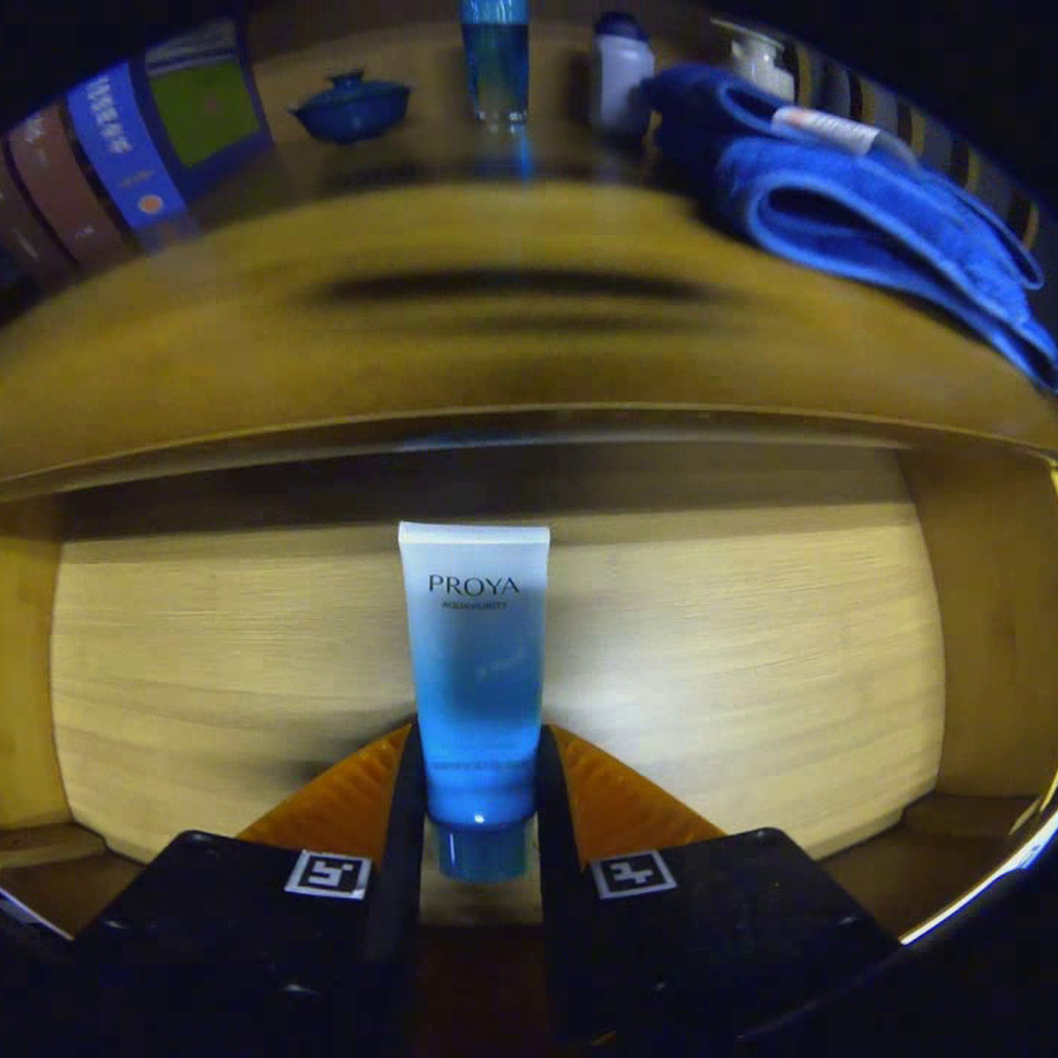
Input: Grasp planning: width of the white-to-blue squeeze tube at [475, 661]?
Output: Approximately 33 millimetres.
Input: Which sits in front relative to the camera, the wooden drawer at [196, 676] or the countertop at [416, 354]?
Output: The countertop.
